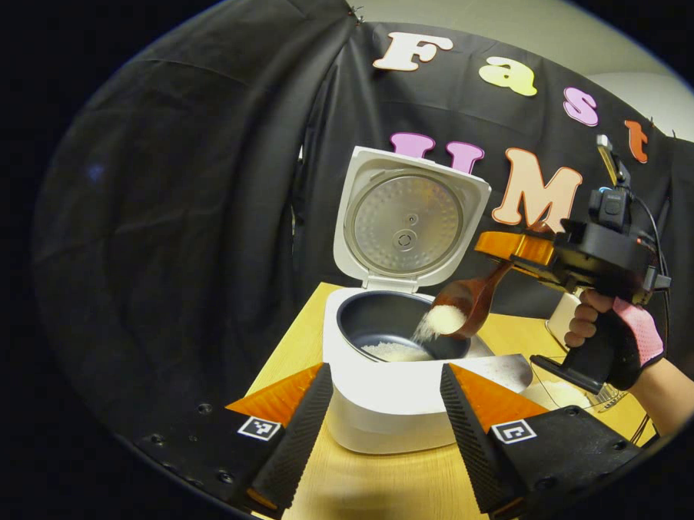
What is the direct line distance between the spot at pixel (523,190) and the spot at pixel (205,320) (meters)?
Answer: Best guess: 1.036 meters.
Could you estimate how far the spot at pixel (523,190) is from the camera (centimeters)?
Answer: The camera is 59.9 centimeters from the spot at pixel (523,190).
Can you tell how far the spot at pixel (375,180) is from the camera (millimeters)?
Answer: I'd estimate 323 millimeters.
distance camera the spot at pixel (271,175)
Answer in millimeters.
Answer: I'd say 630 millimeters.
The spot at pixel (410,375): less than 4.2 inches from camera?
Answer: no
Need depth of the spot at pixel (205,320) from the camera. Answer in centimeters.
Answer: 57.1 centimeters or so.
